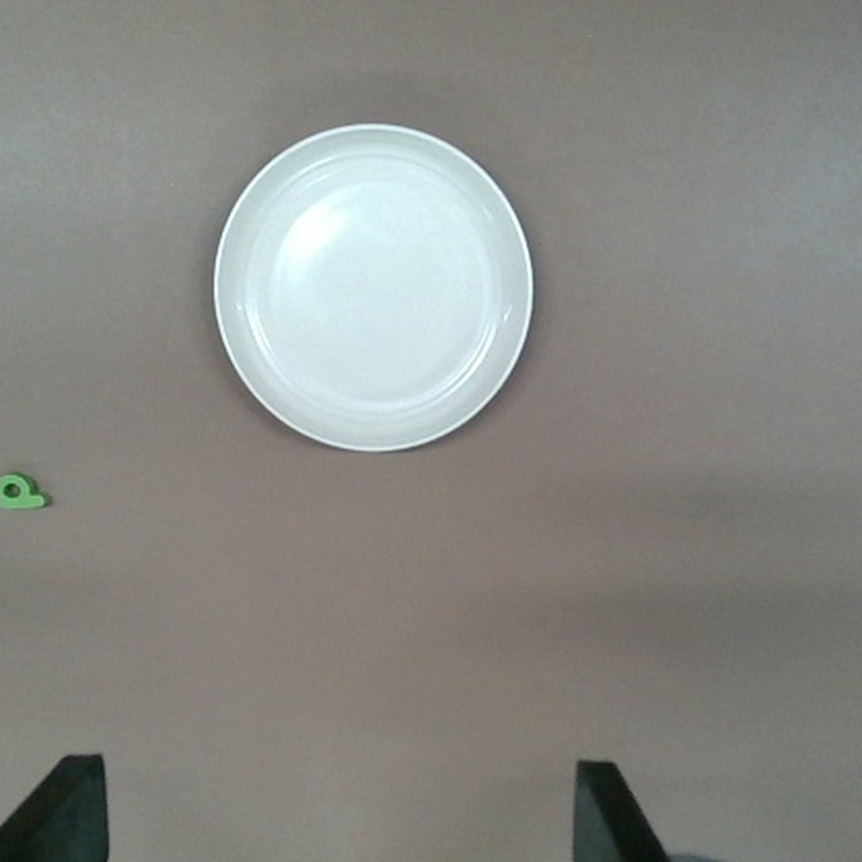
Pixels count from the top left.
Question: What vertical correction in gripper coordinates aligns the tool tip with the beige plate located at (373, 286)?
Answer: Up 14.8 cm

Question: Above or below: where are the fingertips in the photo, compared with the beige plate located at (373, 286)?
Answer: Below

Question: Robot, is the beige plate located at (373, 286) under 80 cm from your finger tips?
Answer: Yes

